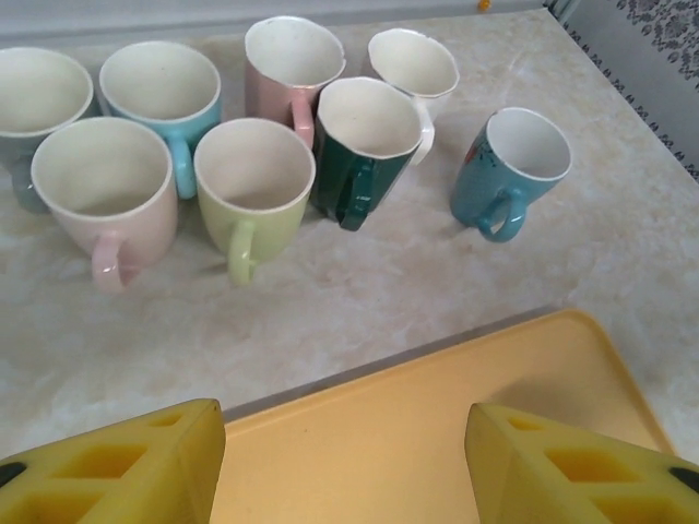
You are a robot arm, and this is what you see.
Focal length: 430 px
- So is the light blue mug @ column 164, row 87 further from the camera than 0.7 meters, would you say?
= no
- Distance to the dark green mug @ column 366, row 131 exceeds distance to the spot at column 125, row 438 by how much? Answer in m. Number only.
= 0.292
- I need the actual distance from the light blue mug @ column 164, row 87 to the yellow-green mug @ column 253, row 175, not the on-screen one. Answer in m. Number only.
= 0.103
